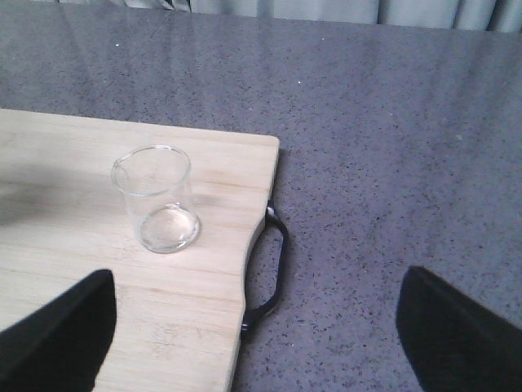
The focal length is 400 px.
Determine whether the gripper is lined up with the black handle at [254, 314] to a tolerance of 2 inches.
A: Yes
B: No
=> B
How far must the jaws travel forward to reach the level of the black handle at [254, 314]?
A: 4.3 inches
B: 9.2 inches
C: 2.0 inches
=> A
